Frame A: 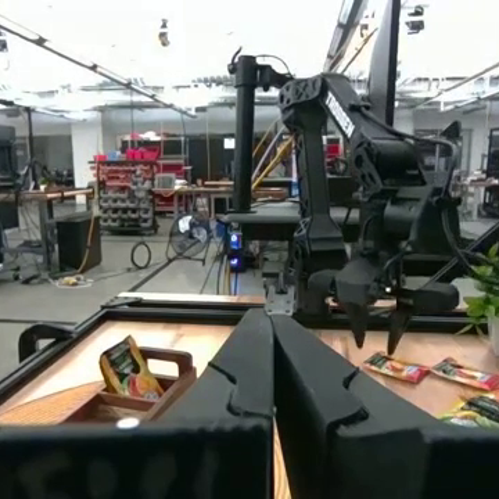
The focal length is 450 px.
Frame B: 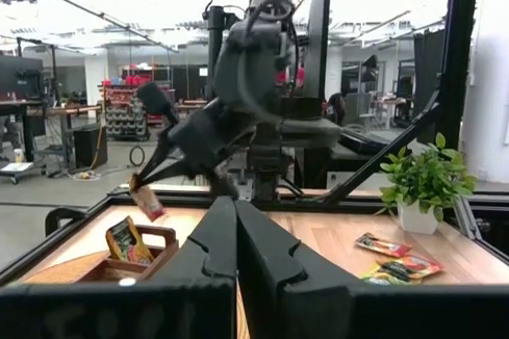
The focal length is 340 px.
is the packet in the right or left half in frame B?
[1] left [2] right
1
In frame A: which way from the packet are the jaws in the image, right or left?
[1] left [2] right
2
